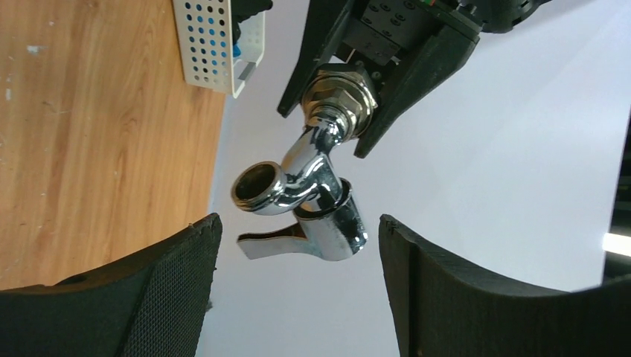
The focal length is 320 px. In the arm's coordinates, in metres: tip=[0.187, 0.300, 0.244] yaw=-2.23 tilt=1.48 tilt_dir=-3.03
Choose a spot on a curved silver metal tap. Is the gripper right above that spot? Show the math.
Curved silver metal tap: at (298, 186)
Going straight down, the gripper lands at: (299, 218)
Gap right in the image ≈ 0.018 m
Gap up in the image ≈ 0.021 m
Image right, in the arm's axes = (cos(yaw), sin(yaw)) = (cos(-2.23), sin(-2.23)) = (-0.612, -0.790)
Image up, in the arm's axes = (-sin(yaw), cos(yaw)) = (0.790, -0.612)
Move = gap right × image right + gap up × image up = 0.018 × (-0.612, -0.790) + 0.021 × (0.790, -0.612) = (0.006, -0.027) m
Goal = tip + move = (0.187, 0.300) + (0.006, -0.027) = (0.193, 0.273) m
Distance to move = √(0.006² + (-0.027)²) = 0.028 m
Lined up (within 0.02 m)? 0.028 ≥ 0.02, so no
